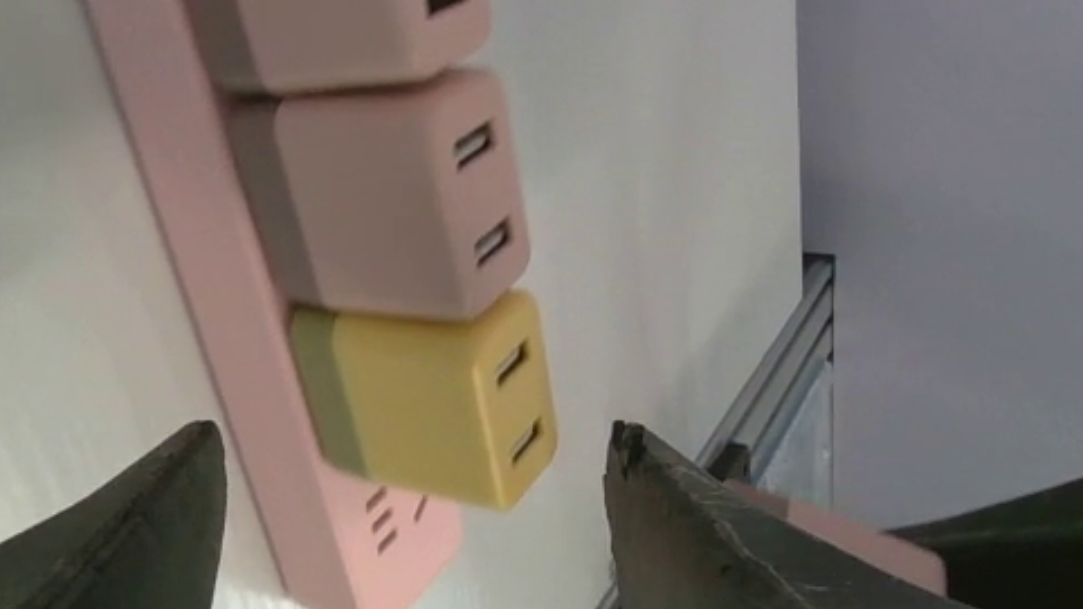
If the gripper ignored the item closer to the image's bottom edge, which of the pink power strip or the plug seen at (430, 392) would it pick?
the plug
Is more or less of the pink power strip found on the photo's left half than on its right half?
more
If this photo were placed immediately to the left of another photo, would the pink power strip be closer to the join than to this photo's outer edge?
no
